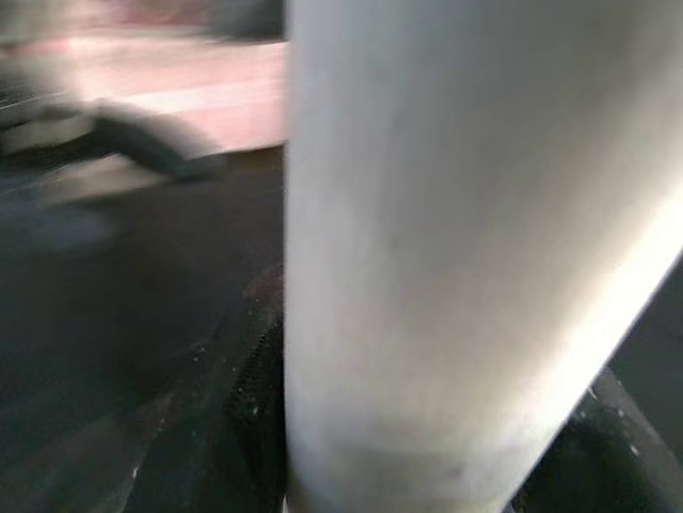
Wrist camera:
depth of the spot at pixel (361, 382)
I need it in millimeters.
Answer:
52 millimeters.
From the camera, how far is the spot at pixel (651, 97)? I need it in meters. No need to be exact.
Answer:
0.04 meters.
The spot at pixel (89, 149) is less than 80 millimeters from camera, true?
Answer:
No.
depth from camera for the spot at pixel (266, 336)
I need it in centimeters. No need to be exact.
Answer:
6 centimeters.
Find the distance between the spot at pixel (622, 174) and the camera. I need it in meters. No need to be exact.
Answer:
0.04 meters.
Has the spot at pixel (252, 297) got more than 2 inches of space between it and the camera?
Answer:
Yes.
